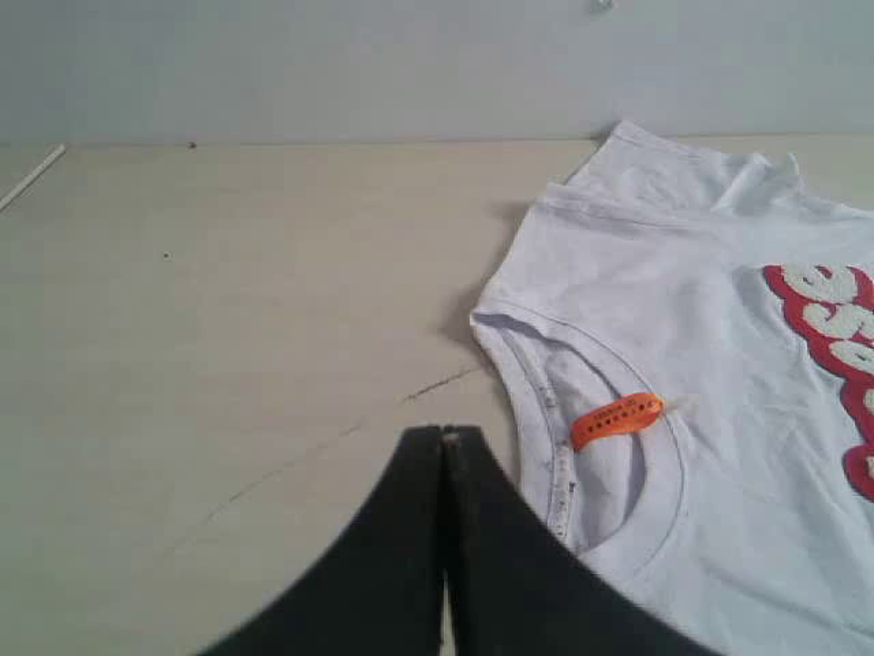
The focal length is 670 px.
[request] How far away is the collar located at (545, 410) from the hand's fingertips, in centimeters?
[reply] 25.6
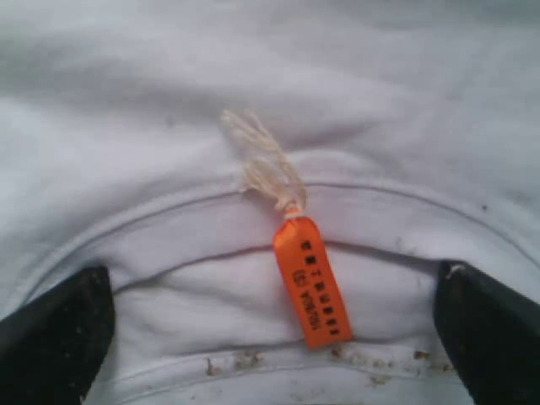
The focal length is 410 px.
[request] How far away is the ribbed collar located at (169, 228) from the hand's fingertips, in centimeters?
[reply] 3.6
